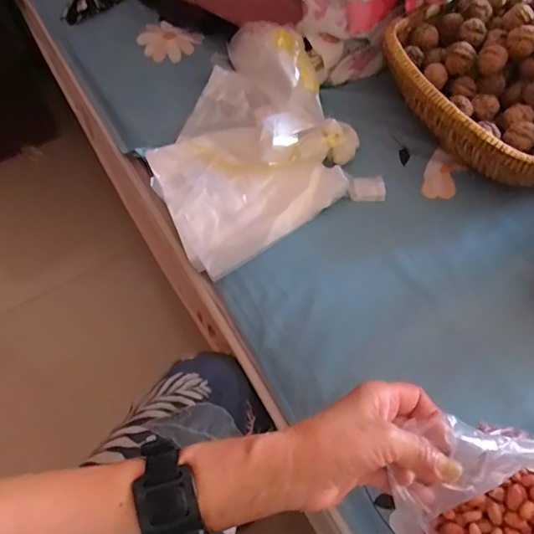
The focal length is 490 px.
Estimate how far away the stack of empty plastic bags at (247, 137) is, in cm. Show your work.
Edge pixels: (151, 185), (316, 76)
Real size ≈ 24.1 cm
Apparent size = sqrt((316 - 151)^2 + (185 - 76)^2) = 198 px
Depth = focal length * real size / apparent size = 490 * 24.1 / 198 = 59.6 cm
